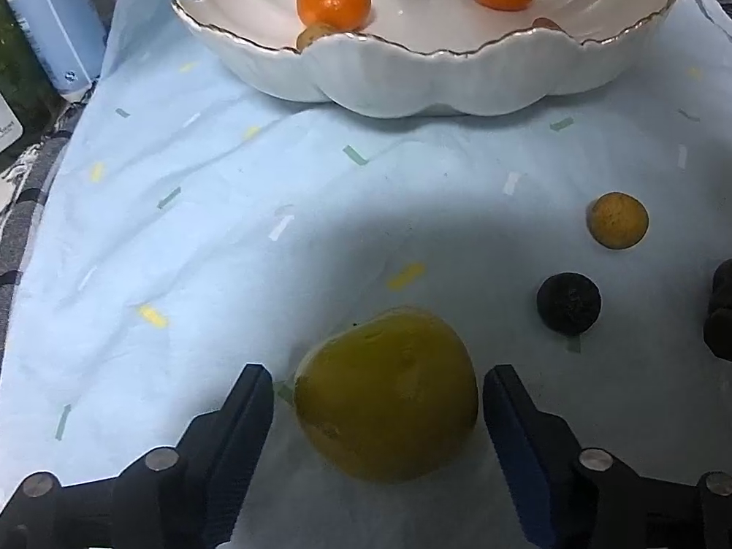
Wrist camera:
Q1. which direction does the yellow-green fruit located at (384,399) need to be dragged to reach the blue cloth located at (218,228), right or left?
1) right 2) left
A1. 2

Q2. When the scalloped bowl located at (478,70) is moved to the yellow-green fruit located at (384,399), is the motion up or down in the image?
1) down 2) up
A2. 1

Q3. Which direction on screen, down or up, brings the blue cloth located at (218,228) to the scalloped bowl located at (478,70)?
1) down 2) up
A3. 2

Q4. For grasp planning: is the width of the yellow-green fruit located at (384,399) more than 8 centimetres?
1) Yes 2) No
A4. 2

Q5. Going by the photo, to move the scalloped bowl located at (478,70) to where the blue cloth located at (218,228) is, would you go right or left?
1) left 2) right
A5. 1

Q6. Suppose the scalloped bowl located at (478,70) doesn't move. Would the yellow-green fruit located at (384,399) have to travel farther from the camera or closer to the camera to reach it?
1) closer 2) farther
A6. 2

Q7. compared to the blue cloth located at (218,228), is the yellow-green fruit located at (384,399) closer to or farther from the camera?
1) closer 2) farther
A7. 1

